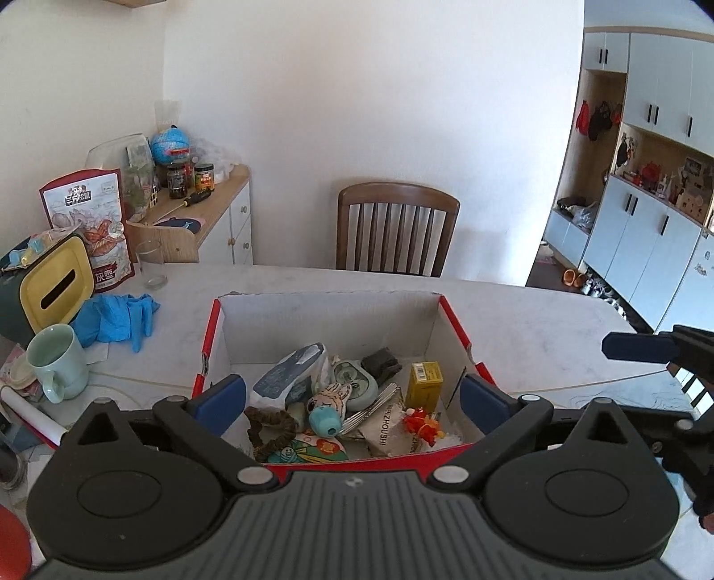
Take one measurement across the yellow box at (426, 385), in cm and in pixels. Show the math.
True size ≈ 3.6 cm
Edge pixels: (408, 383), (441, 388)
Size in pixels = sqrt((441 - 408)^2 + (388 - 383)^2) = 33 px
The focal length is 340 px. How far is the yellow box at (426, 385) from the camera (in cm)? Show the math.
Distance = focal length * true size / size in pixels = 340 * 3.6 / 33 = 37.1 cm
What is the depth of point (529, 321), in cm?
57.1
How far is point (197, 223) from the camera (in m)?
0.720
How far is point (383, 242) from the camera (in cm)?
126.3
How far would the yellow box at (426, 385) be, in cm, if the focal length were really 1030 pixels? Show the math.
Distance = focal length * true size / size in pixels = 1030 * 3.6 / 33 = 112.4 cm
